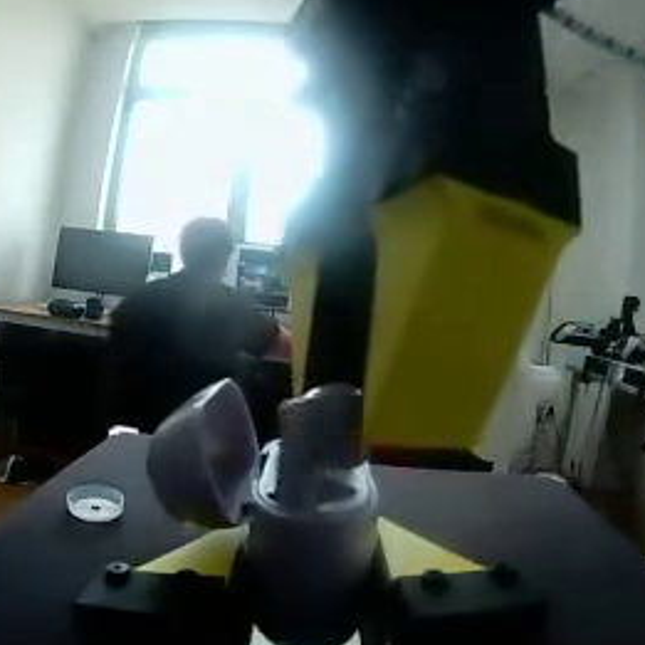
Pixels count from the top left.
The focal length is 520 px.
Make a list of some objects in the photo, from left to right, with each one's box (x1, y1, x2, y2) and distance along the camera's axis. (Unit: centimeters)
1. computer monitor: [52, 227, 153, 297], 256.8 cm
2. computer monitor: [235, 245, 289, 309], 275.1 cm

